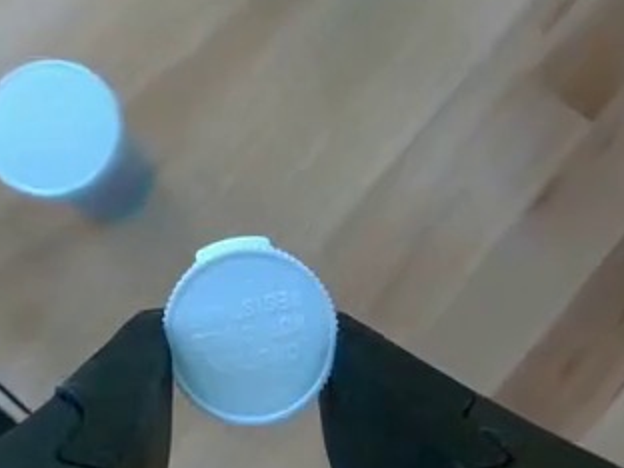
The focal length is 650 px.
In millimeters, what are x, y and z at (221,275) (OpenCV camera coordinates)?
(-14, 6, 95)

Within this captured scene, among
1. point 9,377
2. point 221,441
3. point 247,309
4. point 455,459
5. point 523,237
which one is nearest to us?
point 455,459

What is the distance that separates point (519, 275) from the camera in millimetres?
332

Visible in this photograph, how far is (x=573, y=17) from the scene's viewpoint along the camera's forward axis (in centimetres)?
34.6

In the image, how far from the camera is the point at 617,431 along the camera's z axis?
1.088 feet

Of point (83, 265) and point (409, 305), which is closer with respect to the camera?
point (83, 265)

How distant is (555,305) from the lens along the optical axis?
333mm

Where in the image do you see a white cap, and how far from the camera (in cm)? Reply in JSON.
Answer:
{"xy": [251, 331], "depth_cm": 9.5}

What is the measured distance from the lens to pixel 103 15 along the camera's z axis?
17.3 cm

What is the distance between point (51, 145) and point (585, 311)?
286 millimetres

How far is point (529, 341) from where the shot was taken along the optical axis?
33.0cm

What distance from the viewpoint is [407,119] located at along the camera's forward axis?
0.182 metres

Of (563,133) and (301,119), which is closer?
(301,119)

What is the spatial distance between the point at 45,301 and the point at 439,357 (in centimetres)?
20.8

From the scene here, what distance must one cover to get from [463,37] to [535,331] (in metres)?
0.188

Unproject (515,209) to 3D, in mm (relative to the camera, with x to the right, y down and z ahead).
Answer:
(96, -12, 335)

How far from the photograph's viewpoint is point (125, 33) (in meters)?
0.173

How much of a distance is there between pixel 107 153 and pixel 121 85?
0.204 feet
